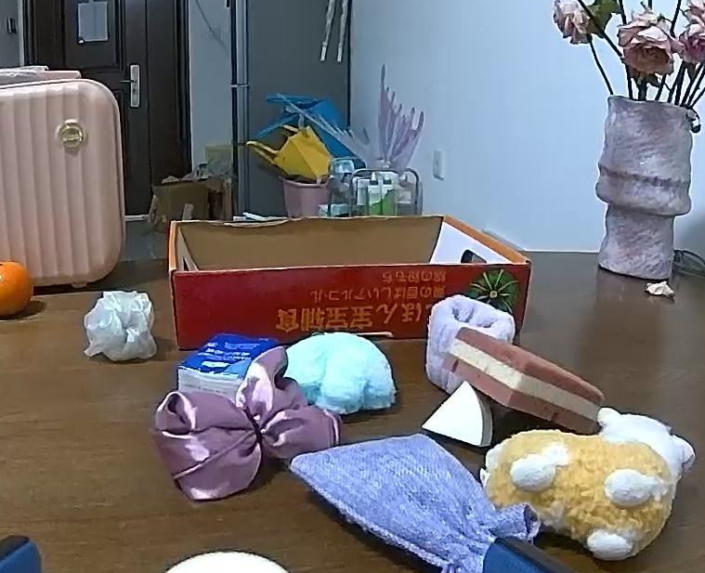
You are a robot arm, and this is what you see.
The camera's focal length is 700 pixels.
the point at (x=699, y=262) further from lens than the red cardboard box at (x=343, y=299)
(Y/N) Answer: Y.
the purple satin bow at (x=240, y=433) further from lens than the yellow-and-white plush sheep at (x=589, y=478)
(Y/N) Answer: Y.
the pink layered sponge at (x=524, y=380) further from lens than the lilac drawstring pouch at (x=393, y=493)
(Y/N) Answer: Y.
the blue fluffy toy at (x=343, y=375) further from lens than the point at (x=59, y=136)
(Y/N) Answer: N.
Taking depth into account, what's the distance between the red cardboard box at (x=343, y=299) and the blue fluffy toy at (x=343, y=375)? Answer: The distance from the red cardboard box at (x=343, y=299) to the blue fluffy toy at (x=343, y=375) is 13.5 cm.
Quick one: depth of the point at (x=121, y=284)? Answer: In this image, the depth of the point at (x=121, y=284) is roughly 77.5 cm.
